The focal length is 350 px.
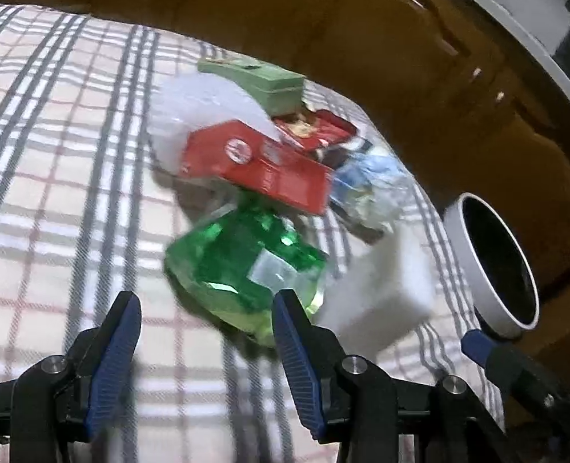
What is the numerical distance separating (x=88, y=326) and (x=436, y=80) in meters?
0.775

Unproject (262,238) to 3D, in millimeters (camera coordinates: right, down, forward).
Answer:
(-12, 4, 182)

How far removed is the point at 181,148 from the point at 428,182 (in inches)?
28.29

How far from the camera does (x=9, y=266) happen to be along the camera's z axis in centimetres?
12.9

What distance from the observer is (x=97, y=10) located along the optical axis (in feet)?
3.591

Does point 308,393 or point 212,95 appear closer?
point 308,393

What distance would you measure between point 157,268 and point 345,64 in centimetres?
75.0

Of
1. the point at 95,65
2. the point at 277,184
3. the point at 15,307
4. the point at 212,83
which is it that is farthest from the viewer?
the point at 95,65

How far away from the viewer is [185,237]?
0.534 feet

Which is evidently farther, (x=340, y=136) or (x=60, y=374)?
(x=340, y=136)

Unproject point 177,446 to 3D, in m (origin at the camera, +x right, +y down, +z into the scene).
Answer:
(-0.041, 0.096, 0.130)

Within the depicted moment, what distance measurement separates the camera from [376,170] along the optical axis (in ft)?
0.865

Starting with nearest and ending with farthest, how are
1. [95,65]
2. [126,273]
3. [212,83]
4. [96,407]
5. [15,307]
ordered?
[96,407] < [15,307] < [126,273] < [212,83] < [95,65]

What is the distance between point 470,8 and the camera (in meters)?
0.553

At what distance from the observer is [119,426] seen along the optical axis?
0.121 metres

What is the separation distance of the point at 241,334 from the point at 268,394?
3.6 cm

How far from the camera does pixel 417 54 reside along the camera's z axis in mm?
667

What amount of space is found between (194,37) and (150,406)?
3.497 feet

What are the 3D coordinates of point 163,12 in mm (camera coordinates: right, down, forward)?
(-366, -724, 949)

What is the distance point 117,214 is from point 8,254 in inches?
2.61

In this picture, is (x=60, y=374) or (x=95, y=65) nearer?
(x=60, y=374)

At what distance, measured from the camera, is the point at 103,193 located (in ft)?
0.597

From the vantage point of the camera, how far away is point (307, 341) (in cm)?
9.6
